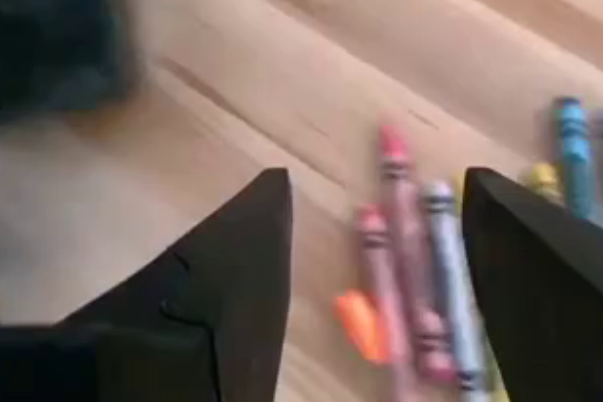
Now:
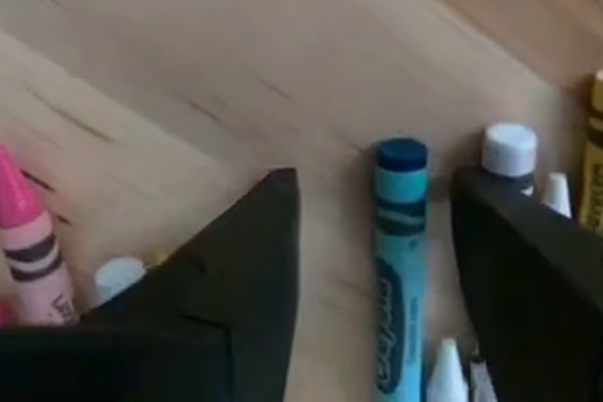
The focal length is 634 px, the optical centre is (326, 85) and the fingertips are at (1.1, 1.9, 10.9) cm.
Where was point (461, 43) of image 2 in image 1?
[588, 68]
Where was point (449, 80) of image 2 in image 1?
[584, 85]
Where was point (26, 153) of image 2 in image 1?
[395, 128]
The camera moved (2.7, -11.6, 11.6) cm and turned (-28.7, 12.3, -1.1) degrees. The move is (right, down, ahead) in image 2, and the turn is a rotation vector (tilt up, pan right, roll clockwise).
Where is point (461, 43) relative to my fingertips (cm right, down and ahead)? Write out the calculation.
In image 1: (588, 68)
Lens distortion: small
Corrected for the turn = (588, 68) rotated by (28.7, -12.3, 1.1) degrees = (467, -267)
Parallax in y = -267 - 43 = -310 px
Pixels from centre = -267 - 85 = -352 px
Depth = (focal length * move down - pixels from centre * move ahead) / parallax = (634 * (-11.6) - (-352) * 11.6) / (-310) = (-7354.4 - (-4083.2)) / (-310) = -3271.2 / (-310) = 10.6 cm
Right of the camera = (x - centre x) * depth / focal length = (461 - 326) * 10.6 / 634 = 2.3 cm
Down from the camera = (y - centre y) * depth / focal length = (43 - 85) * 10.6 / 634 = -0.7 cm
Offset = (right, down, depth) - fingertips = (2.3, -0.7, 10.6) - (1.1, 1.9, 10.9) = (1.2, -2.6, -0.3) cm
If I closed now, would that point be between the fingertips? no
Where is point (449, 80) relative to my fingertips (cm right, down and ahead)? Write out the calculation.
In image 1: (584, 85)
Lens distortion: small
Corrected for the turn = (584, 85) rotated by (28.7, -12.3, 1.1) degrees = (460, -247)
Parallax in y = -247 - 80 = -327 px
Pixels from centre = -247 - 85 = -332 px
Depth = (focal length * move down - pixels from centre * move ahead) / parallax = (634 * (-11.6) - (-332) * 11.6) / (-327) = (-7354.4 - (-3851.2)) / (-327) = -3503.2 / (-327) = 10.7 cm
Right of the camera = (x - centre x) * depth / focal length = (449 - 326) * 10.7 / 634 = 2.1 cm
Down from the camera = (y - centre y) * depth / focal length = (80 - 85) * 10.7 / 634 = -0.1 cm
Offset = (right, down, depth) - fingertips = (2.1, -0.1, 10.7) - (1.1, 1.9, 10.9) = (1.0, -2.0, -0.2) cm
If I closed now, would that point be between the fingertips? no
